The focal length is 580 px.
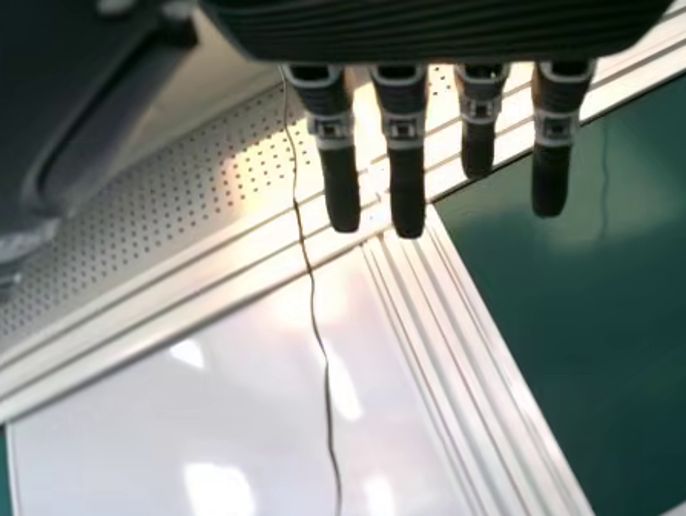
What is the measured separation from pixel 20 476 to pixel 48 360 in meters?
0.198

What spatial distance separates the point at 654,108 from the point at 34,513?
42.99 inches

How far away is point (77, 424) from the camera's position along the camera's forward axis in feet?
2.739

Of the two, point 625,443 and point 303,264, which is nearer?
point 625,443

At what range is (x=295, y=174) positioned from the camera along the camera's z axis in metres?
0.868

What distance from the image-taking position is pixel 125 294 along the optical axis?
2.919 ft

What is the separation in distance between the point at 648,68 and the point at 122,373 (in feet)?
2.938

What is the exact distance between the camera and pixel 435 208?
0.771m

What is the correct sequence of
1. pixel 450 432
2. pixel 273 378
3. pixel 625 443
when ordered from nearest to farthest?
pixel 625 443, pixel 450 432, pixel 273 378

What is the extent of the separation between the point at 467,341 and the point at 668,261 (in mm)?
257

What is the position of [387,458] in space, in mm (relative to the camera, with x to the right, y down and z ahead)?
(47, 231, 645)

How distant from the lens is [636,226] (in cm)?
63.7

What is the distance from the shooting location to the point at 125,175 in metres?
1.024

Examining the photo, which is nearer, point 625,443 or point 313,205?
point 625,443

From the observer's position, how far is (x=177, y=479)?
0.731 metres

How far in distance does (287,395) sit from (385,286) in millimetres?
188

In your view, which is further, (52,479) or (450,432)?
(52,479)

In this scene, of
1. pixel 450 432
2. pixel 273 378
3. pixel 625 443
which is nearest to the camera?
pixel 625 443

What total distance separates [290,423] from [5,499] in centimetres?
54.2

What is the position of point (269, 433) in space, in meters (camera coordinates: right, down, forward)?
(-0.096, 0.221, 0.715)

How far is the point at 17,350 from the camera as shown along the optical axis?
0.936 metres

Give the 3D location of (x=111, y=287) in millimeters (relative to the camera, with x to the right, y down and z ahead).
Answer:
(-375, 51, 907)

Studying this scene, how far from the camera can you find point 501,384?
0.629m
